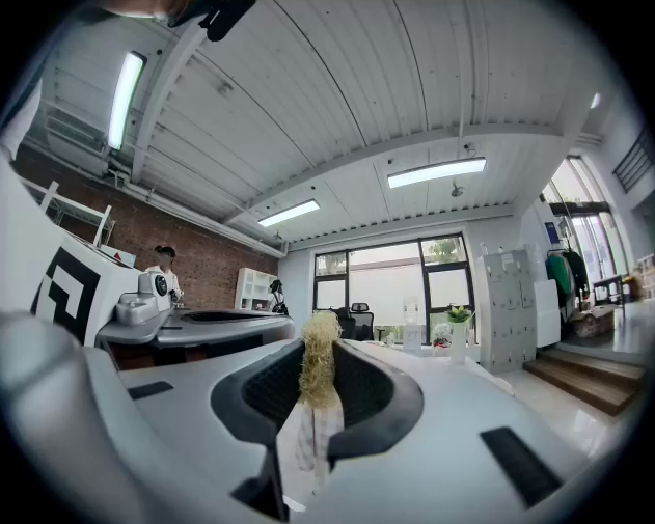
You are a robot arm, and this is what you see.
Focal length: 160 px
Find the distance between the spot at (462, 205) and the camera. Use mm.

about 2405 millimeters

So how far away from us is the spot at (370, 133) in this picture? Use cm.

about 141.2 centimeters

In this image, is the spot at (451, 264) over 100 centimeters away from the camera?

yes

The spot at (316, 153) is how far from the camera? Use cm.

about 169.5 centimeters

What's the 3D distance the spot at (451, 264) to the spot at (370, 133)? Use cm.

about 282.0 centimeters

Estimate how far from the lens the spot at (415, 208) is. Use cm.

about 265.5 centimeters

